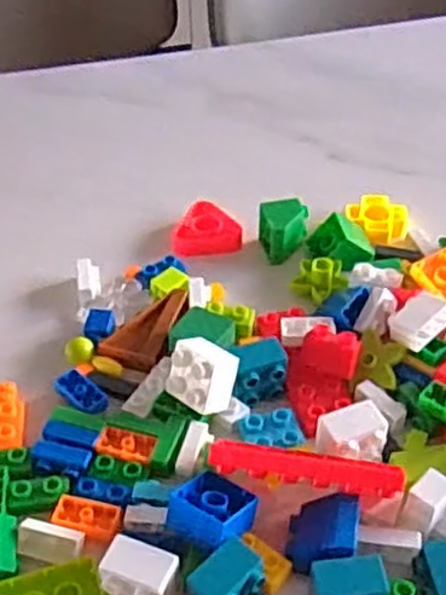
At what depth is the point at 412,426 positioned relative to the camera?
0.452 metres

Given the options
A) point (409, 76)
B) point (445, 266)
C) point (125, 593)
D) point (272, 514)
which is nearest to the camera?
point (125, 593)

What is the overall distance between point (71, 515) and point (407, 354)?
0.690 feet

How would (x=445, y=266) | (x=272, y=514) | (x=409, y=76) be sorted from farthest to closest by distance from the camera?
(x=409, y=76) → (x=445, y=266) → (x=272, y=514)

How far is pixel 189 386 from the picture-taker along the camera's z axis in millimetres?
440

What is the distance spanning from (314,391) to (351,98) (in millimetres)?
336

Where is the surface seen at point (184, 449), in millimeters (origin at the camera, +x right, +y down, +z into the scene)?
(-21, 81, 431)

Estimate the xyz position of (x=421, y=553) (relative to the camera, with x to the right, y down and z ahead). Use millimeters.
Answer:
(96, 123, 384)

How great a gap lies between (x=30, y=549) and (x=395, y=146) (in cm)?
43.9

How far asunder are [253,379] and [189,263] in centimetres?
13.5

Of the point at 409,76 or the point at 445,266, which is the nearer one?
the point at 445,266

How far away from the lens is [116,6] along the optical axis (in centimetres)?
117.5

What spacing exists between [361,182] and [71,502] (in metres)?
0.367

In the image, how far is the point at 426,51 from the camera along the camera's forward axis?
0.792m

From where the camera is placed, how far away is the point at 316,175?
2.178 ft

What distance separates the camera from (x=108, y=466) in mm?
427

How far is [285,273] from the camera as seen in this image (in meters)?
0.562

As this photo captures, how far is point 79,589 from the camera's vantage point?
0.373 m

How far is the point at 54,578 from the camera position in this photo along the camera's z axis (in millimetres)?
377

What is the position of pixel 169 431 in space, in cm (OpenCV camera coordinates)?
(-2.9, 7.3, 44.0)

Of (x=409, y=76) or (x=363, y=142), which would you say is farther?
(x=409, y=76)

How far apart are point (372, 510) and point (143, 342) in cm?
17.5

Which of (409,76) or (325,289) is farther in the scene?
(409,76)
